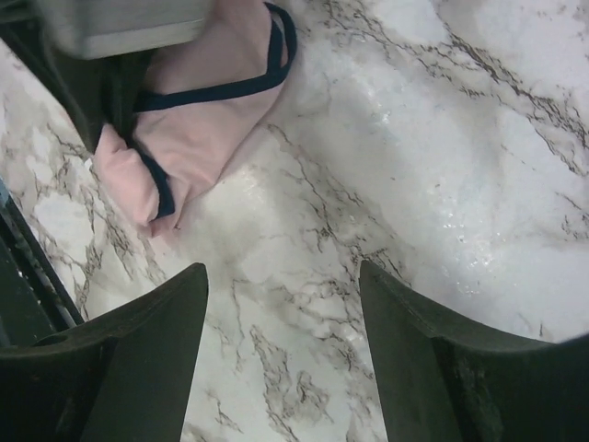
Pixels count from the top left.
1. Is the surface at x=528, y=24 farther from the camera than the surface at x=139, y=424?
Yes
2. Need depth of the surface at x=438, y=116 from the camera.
7.6 inches
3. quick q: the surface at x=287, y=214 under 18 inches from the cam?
Yes
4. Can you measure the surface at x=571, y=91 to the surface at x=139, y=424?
8.9 inches
